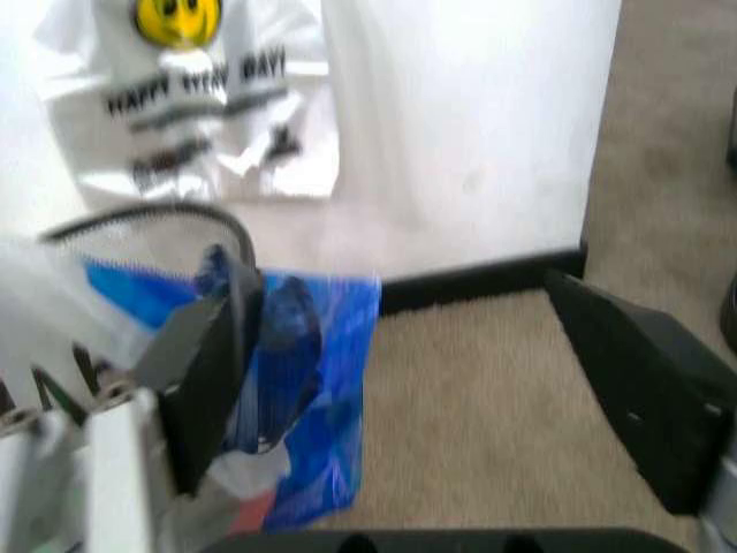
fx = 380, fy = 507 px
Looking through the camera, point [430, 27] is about 16.8 inches away.
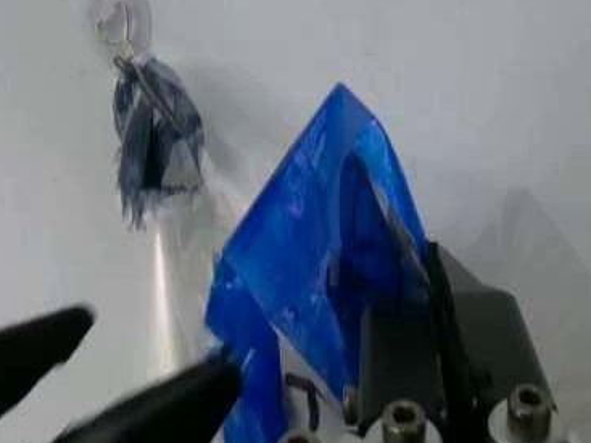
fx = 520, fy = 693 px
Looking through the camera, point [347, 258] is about 5.1 inches away.
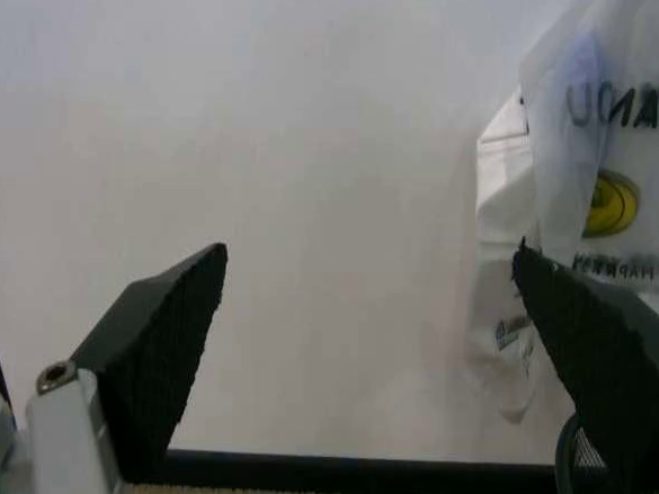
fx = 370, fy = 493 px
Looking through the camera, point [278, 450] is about 20.7 inches away.
